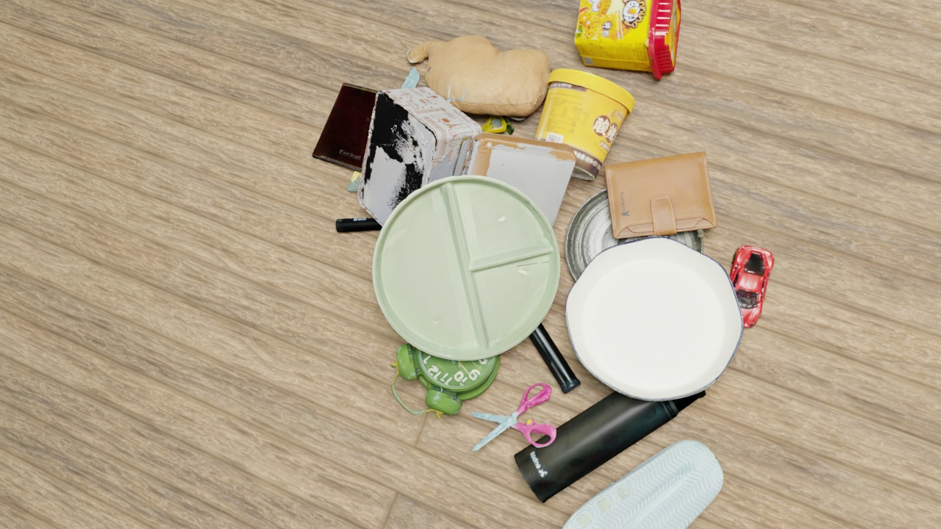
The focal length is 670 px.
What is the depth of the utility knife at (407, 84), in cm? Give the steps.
Edge pixels: (417, 70), (349, 192)
Real span parallel to the image plane ≈ 20.6 cm
Span in the image = √((417 - 349)² + (192 - 70)²) = 140 px
Depth = focal length × real span / span in the image = 670 × 20.6 / 140 = 98.6 cm
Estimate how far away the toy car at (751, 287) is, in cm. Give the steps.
Edge pixels: (764, 248), (744, 327)
Real span parallel to the image plane ≈ 10.3 cm
Span in the image = √((764 - 744)² + (327 - 248)²) = 81 px
Depth = focal length × real span / span in the image = 670 × 10.3 / 81 = 85.2 cm
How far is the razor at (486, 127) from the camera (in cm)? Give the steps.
Edge pixels: (447, 174), (511, 123)
Real span parallel to the image plane ≈ 11.6 cm
Span in the image = √((511 - 447)² + (174 - 123)²) = 82 px
Depth = focal length × real span / span in the image = 670 × 11.6 / 82 = 94.8 cm
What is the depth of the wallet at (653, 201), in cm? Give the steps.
Edge pixels: (609, 203), (711, 190)
Real span parallel to the image plane ≈ 13.3 cm
Span in the image = √((711 - 609)² + (203 - 190)²) = 103 px
Depth = focal length × real span / span in the image = 670 × 13.3 / 103 = 86.5 cm
